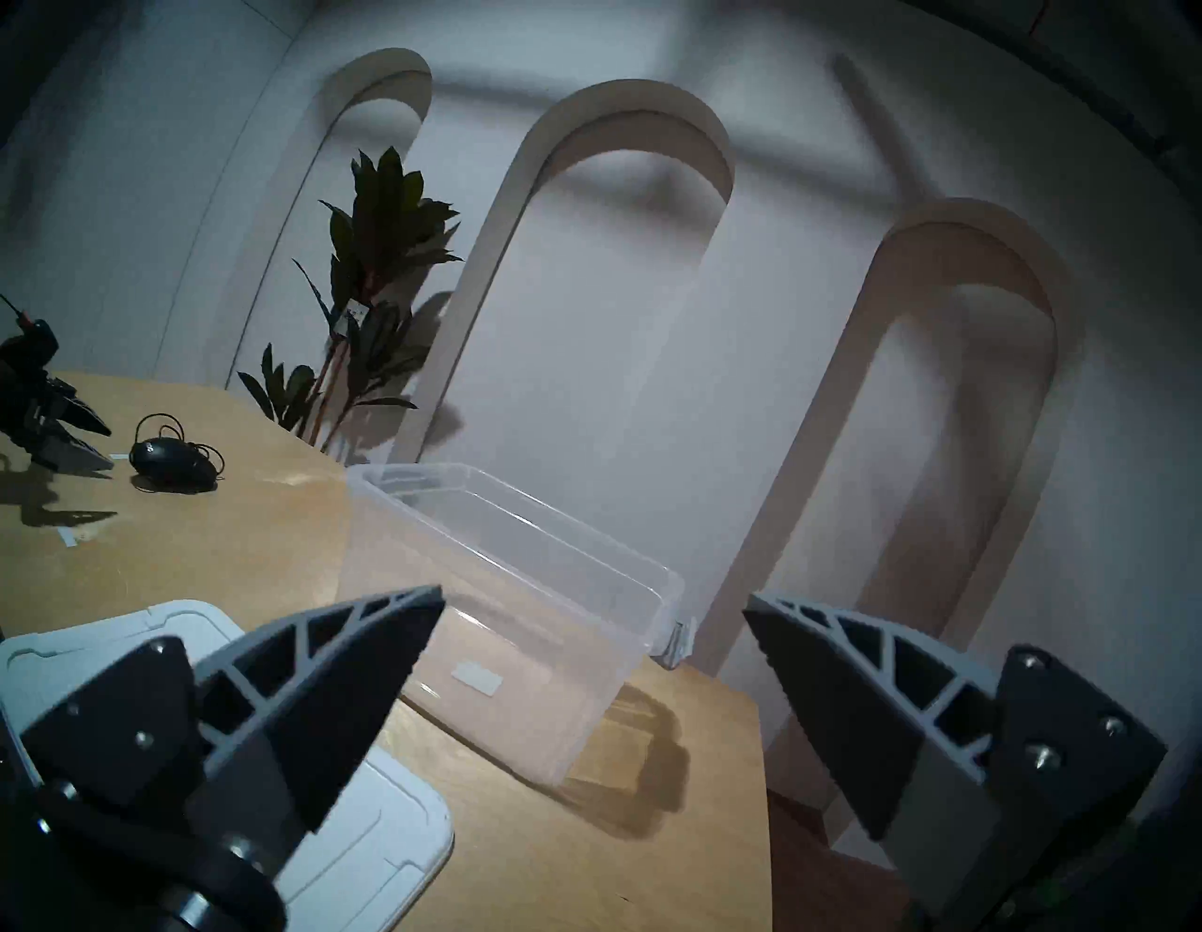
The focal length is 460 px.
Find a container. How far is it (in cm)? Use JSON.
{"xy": [557, 609], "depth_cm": 30.2}
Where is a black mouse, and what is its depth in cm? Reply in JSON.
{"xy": [173, 464], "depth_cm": 46.2}
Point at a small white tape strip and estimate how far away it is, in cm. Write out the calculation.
Location: (469, 671)
Endpoints: (456, 666), (498, 688)
Size in the image = sqrt((498 - 456)^2 + (688 - 666)^2) = 47 px
Physical size: about 3.6 cm
Distance = focal length * physical size / size in the image = 460 * 3.6 / 47 = 35.2 cm
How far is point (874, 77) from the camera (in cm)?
128.5
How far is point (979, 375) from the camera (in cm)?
140.2
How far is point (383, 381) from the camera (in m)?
1.63
